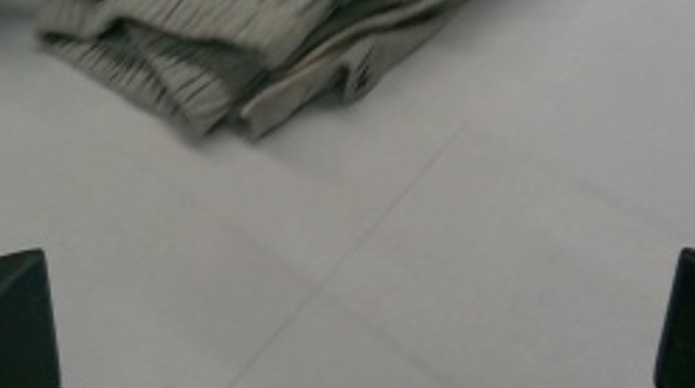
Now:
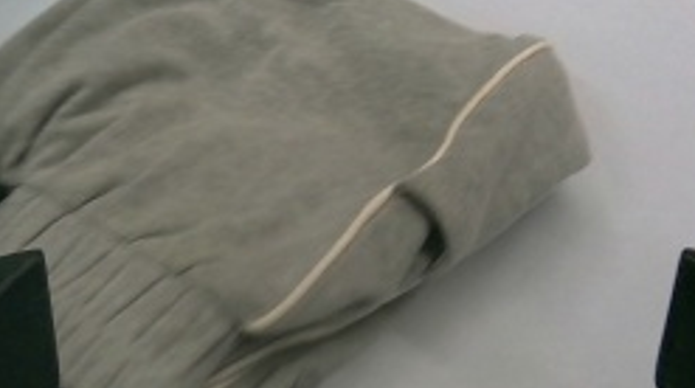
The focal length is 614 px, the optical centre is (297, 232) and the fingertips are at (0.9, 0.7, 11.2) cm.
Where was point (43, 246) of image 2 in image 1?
out of view
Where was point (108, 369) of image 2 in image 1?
[243, 18]
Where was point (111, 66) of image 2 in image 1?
out of view
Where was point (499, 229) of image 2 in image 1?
out of view
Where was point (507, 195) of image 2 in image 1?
out of view
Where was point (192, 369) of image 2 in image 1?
[306, 10]
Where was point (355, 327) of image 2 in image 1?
[408, 25]
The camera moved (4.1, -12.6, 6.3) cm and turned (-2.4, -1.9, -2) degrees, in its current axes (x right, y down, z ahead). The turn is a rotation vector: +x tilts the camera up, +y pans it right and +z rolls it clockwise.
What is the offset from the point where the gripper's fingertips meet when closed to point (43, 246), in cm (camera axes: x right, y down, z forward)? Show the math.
Same point in image 1: out of view, so can't triangulate
Estimated depth ≈ 18.6 cm
Right of the camera = (x − centre x) × depth / focal length = (43 − 297) × 18.6 / 614 = -7.7 cm
Down from the camera = (y − centre y) × depth / focal length = (246 − 232) × 18.6 / 614 = 0.4 cm
From the fingertips = (right, down, depth) − fingertips = (-7.7, 0.4, 18.6) − (0.9, 0.7, 11.2) = (-8.6, -0.3, 7.4) cm
Is that point where the fingertips would close? no
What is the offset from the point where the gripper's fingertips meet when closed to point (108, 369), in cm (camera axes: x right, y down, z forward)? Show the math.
Same point in image 1: (243, 18)
Lens distortion: small
Without the rotation = (243, 18) rotated by (2.4, 1.9, 2) degrees = (271, -12)
Parallax in y = -12 − 369 = -381 px
Pixels from centre = -12 − 232 = -244 px
Depth = (focal length × move down − pixels from centre × move ahead) / parallax = (614 × (-12.6) − (-244) × 6.3) / (-381) = (-7736.4 − (-1537.2)) / (-381) = -6199.2 / (-381) = 16.3 cm
Right of the camera = (x − centre x) × depth / focal length = (108 − 297) × 16.3 / 614 = -5.0 cm
Down from the camera = (y − centre y) × depth / focal length = (369 − 232) × 16.3 / 614 = 3.6 cm
From the fingertips = (right, down, depth) − fingertips = (-5.0, 3.6, 16.3) − (0.9, 0.7, 11.2) = (-5.9, 2.9, 5.1) cm
Is that point where the fingertips would close? no
